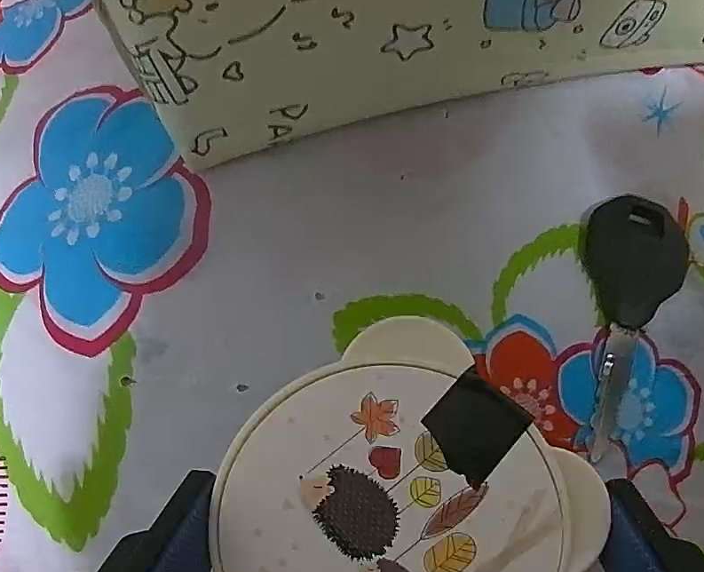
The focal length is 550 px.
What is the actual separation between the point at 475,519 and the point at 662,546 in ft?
0.121

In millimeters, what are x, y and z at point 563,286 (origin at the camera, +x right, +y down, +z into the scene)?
(56, 0, 138)

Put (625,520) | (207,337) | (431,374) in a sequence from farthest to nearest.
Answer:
(207,337), (431,374), (625,520)

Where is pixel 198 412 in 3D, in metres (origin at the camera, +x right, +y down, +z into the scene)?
(-0.040, 0.032, 0.135)

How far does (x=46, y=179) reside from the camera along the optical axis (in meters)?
0.164

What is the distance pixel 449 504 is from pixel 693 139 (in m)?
0.141

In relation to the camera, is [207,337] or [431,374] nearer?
[431,374]

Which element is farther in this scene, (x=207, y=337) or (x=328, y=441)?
(x=207, y=337)

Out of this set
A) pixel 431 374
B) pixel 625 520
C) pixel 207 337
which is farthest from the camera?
pixel 207 337

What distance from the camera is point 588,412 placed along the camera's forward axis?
127mm

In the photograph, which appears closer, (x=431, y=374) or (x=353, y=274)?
(x=431, y=374)

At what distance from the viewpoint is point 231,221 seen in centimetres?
15.1

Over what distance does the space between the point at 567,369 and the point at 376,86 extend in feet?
0.292

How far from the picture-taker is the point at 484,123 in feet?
0.509

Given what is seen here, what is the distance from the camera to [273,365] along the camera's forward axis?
137 mm

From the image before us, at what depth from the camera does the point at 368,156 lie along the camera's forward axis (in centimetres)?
15.4

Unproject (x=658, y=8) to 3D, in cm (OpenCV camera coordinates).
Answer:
(8.2, -8.0, 12.1)

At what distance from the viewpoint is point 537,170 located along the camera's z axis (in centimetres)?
14.9

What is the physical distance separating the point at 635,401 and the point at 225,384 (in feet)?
0.352

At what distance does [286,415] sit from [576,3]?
0.398 ft

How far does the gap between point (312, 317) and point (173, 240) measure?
4.8 cm

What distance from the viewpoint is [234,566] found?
9.8 centimetres

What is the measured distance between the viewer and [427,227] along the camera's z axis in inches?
5.75
